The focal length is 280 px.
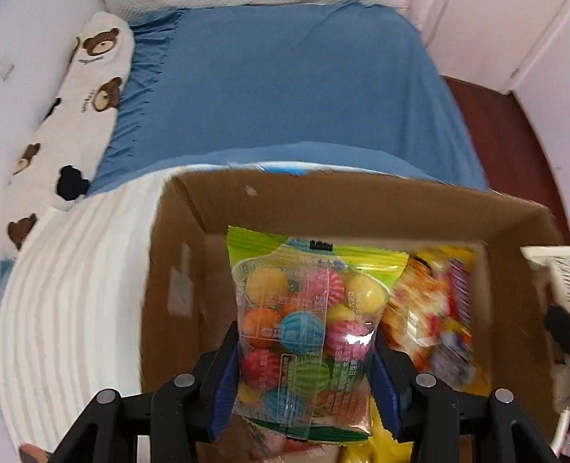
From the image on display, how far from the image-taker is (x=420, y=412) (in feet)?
0.196

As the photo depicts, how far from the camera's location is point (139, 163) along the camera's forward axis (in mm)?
723

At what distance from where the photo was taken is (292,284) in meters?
0.095

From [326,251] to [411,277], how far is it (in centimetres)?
14.9

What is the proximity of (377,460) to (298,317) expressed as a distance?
0.662ft

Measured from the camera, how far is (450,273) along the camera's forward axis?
211mm

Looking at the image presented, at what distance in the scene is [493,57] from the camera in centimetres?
123.0

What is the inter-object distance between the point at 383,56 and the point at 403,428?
43.11 inches

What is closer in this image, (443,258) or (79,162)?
(443,258)

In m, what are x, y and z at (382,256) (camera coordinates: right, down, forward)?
(0.036, 0.009, 0.097)

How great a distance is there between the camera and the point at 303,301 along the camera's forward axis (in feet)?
0.308

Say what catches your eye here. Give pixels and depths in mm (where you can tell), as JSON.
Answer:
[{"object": "bear-print pillow", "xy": [75, 97]}, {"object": "cardboard box", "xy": [346, 201], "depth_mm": 189}]

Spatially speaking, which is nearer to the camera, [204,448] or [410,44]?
[204,448]

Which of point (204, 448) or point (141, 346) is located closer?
point (141, 346)

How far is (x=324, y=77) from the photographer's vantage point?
0.794 metres

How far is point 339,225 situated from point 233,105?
69.7cm

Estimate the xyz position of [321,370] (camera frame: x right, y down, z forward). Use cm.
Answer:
(1.3, 5.1, 9.1)

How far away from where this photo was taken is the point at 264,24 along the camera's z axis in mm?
908
